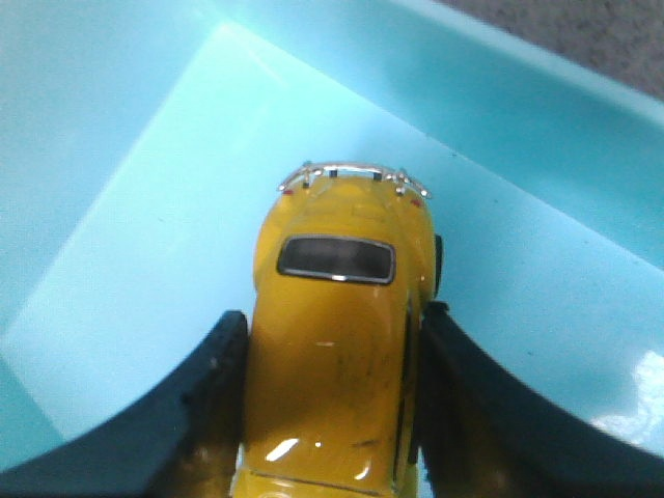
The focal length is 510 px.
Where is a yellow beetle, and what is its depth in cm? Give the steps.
Location: (347, 264)
Endpoints: (252, 326), (418, 341)
Apparent size = √((418 - 252)² + (341 - 326)²) = 167 px
True size ≈ 3.5 cm
Distance = focal length × true size / apparent size = 510 × 3.5 / 167 = 10.7 cm
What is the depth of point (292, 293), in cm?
10.3
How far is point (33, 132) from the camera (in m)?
0.211
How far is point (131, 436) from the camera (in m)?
0.065
